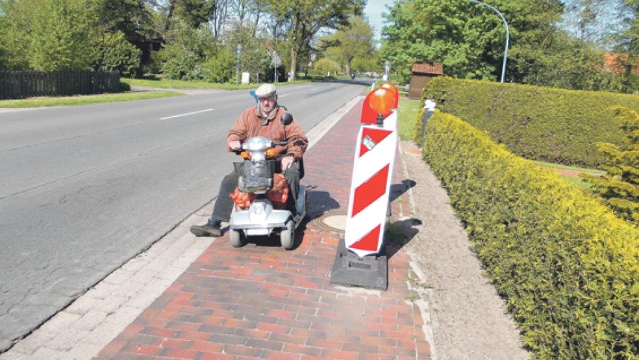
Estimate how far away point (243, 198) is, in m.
5.016
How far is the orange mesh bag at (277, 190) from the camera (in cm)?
506.6
